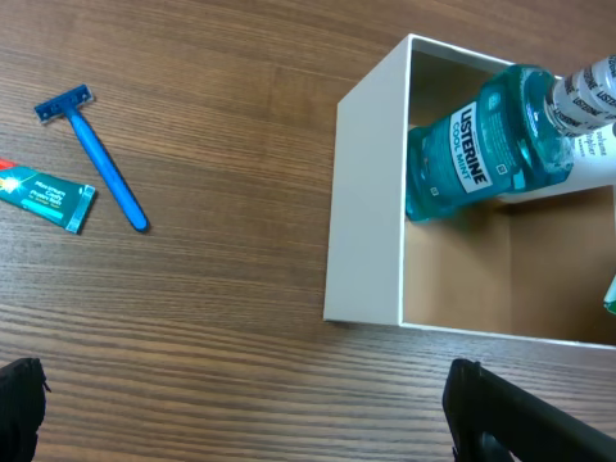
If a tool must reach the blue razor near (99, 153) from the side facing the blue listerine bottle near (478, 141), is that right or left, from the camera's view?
right

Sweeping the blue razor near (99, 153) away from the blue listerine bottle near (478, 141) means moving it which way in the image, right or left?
left

